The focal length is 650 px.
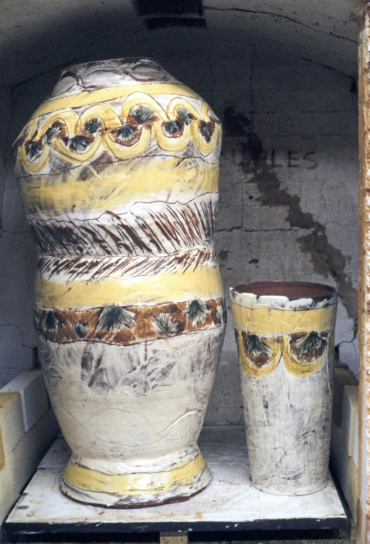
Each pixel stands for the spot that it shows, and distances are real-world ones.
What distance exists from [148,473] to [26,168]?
4.08ft

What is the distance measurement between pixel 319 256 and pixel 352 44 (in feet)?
3.43

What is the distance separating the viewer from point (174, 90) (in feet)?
7.95

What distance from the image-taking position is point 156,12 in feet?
9.07

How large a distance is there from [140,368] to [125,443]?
1.01ft

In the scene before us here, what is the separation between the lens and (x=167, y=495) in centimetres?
246

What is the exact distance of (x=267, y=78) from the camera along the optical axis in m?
3.22

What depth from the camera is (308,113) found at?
3221 millimetres

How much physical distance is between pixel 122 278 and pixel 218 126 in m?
0.72

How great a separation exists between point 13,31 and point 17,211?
957 mm

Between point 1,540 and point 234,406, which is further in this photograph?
point 234,406

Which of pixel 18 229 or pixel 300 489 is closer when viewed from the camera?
pixel 300 489

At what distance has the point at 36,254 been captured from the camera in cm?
323

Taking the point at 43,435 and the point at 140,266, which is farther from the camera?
the point at 43,435

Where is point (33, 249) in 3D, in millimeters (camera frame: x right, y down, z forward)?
(-773, -113, 3301)

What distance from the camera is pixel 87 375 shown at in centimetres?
239

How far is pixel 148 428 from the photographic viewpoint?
242 centimetres

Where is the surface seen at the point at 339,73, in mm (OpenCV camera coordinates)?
(759, -978, 3184)

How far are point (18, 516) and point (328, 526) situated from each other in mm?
1138

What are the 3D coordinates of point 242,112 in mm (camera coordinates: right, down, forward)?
(288, -794, 3234)

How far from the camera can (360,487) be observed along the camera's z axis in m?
2.31
